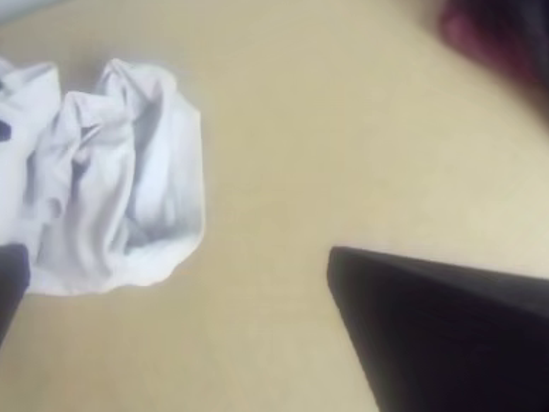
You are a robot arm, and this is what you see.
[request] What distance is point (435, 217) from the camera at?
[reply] Somewhere near 33.1 cm.
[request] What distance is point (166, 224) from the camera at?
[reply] Somewhere near 36.9 cm.
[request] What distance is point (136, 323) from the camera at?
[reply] Somewhere near 36.9 cm.
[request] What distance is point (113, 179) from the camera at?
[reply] Somewhere near 37.1 cm.
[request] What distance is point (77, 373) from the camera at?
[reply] Somewhere near 36.7 cm.
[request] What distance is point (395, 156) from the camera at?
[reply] Somewhere near 35.6 cm.
